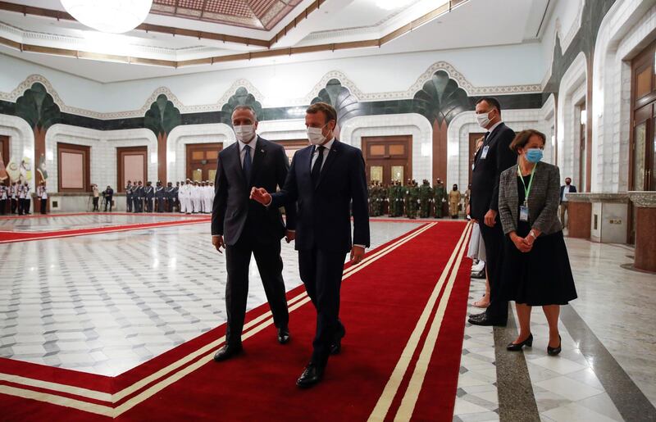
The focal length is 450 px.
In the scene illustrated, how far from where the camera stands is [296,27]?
13.6 metres

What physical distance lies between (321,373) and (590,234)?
7.66 meters

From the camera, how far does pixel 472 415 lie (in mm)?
1824

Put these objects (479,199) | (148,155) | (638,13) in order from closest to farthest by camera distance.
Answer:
(479,199)
(638,13)
(148,155)

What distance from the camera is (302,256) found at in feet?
7.50

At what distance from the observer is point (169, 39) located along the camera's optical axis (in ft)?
50.7

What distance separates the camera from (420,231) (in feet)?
32.3

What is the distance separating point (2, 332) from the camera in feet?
9.56

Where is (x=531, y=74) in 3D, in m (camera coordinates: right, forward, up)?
(6.74, 14.91, 4.50)

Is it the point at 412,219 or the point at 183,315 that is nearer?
the point at 183,315

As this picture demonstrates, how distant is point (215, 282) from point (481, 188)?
275 cm

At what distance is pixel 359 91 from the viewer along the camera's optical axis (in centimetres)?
1661

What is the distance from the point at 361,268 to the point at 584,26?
23.2ft

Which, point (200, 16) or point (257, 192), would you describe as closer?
point (257, 192)

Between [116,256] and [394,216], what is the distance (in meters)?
10.7

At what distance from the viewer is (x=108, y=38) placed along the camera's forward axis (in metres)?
16.4

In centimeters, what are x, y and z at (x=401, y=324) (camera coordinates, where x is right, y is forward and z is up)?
(50, 304, -76)

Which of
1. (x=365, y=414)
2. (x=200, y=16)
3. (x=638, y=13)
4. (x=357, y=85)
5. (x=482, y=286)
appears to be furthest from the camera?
(x=357, y=85)

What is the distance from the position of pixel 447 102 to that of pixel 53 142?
15.5 metres

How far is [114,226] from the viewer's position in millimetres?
11133

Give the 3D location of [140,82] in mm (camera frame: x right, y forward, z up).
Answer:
(-8186, 19703, 5625)

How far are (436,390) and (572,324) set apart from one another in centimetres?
158

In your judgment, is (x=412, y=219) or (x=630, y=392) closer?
(x=630, y=392)
